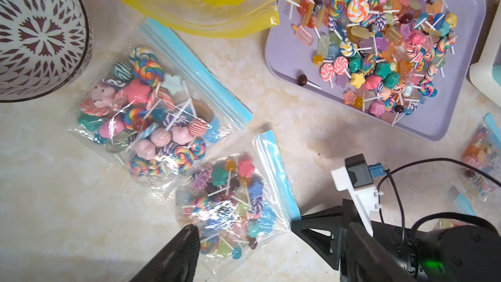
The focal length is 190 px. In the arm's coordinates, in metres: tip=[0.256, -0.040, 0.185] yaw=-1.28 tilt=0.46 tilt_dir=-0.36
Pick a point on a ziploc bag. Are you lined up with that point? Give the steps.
Ziploc bag: pixel (234, 195)
Where the gripper would land: (232, 156)
Offset right in the picture ≈ 0.001 m
Offset up in the picture ≈ -0.048 m
Picture right, in the arm's axes = (cos(yaw), sin(yaw)) = (cos(-1.28), sin(-1.28)) = (0.287, -0.958)
Picture up, in the arm's axes = (-sin(yaw), cos(yaw)) = (0.958, 0.287)
Move = offset right * picture right + offset up * picture up = 0.001 * (0.287, -0.958) + (-0.048) * (0.958, 0.287) = (-0.046, -0.015) m
New position = tip + move = (0.256, -0.040) + (-0.046, -0.015) = (0.210, -0.055) m
Distance to move = sqrt((-0.046)^2 + (-0.015)^2) = 0.048 m
Lined up (within 0.02 m)? 0.048 >= 0.02, so no
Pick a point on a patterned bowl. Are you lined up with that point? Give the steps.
Patterned bowl: pixel (41, 25)
Where the gripper would land: (232, 156)
Offset right in the picture ≈ -0.168 m
Offset up in the picture ≈ 0.129 m
Picture right, in the arm's axes = (cos(yaw), sin(yaw)) = (cos(-1.28), sin(-1.28)) = (0.287, -0.958)
Picture up, in the arm's axes = (-sin(yaw), cos(yaw)) = (0.958, 0.287)
Move = offset right * picture right + offset up * picture up = -0.168 * (0.287, -0.958) + 0.129 * (0.958, 0.287) = (0.075, 0.198) m
New position = tip + move = (0.256, -0.040) + (0.075, 0.198) = (0.331, 0.158) m
Distance to move = sqrt(0.075^2 + 0.198^2) = 0.212 m
Lined up (within 0.02 m)? 0.212 >= 0.02, so no
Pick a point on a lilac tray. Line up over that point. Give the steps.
Lilac tray: pixel (289, 55)
Where the gripper would land: (232, 156)
Offset right in the picture ≈ 0.079 m
Offset up in the picture ≈ 0.126 m
Picture right, in the arm's axes = (cos(yaw), sin(yaw)) = (cos(-1.28), sin(-1.28)) = (0.287, -0.958)
Picture up, in the arm's axes = (-sin(yaw), cos(yaw)) = (0.958, 0.287)
Move = offset right * picture right + offset up * picture up = 0.079 * (0.287, -0.958) + 0.126 * (0.958, 0.287) = (0.143, -0.040) m
New position = tip + move = (0.256, -0.040) + (0.143, -0.040) = (0.399, -0.080) m
Distance to move = sqrt(0.143^2 + (-0.040)^2) = 0.148 m
Already lined up (within 0.02 m)? 0.148 >= 0.02, so no
